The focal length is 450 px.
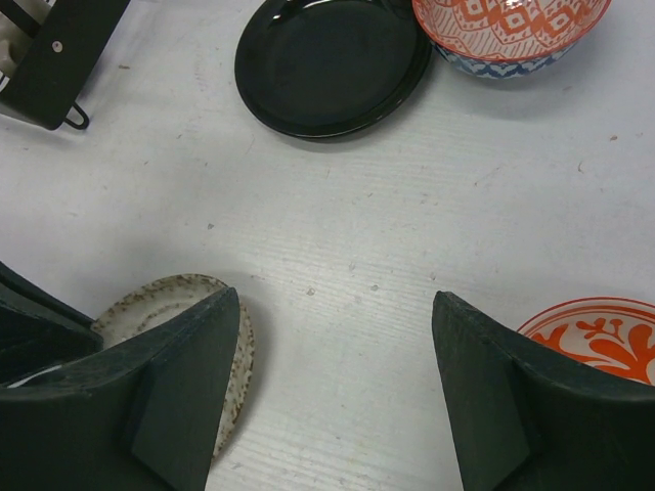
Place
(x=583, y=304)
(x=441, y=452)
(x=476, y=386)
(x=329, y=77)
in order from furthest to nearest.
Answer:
1. (x=329, y=77)
2. (x=441, y=452)
3. (x=583, y=304)
4. (x=476, y=386)

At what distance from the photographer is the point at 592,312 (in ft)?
0.683

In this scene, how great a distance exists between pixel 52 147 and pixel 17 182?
42 millimetres

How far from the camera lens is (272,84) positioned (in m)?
0.345

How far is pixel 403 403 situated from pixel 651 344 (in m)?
0.134

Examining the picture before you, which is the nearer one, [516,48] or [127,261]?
[516,48]

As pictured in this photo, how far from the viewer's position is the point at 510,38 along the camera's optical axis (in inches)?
11.97

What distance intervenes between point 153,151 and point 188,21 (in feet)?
0.416

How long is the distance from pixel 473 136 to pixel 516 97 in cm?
4.1

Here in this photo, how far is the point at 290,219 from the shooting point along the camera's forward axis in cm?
31.8

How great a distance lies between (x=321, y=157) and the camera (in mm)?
325

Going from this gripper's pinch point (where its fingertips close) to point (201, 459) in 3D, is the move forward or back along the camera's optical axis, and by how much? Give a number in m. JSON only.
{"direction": "back", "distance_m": 0.039}

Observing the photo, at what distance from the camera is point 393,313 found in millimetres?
282

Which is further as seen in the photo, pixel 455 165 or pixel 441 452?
pixel 455 165

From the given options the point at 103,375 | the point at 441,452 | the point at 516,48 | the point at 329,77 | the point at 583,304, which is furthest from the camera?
the point at 329,77

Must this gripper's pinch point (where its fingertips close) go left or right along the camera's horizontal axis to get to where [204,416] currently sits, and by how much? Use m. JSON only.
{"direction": "left", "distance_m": 0.033}

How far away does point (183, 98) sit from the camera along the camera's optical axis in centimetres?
37.3

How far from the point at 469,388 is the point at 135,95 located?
1.255 ft

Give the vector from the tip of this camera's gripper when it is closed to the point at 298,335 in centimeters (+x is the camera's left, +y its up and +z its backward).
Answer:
(2.1, -4.1, -14.4)

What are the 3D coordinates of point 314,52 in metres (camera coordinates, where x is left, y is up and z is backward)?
(0.009, 0.150, -0.345)

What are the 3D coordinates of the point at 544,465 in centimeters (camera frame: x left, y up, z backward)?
(-3.3, -3.4, -6.6)

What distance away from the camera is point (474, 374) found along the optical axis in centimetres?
10.1

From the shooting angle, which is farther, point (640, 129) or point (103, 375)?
point (640, 129)

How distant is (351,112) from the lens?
317 millimetres

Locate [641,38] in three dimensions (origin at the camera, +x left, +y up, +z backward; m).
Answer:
(-0.213, 0.141, -0.290)

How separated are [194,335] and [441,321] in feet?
0.235

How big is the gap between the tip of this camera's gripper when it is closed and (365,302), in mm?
142
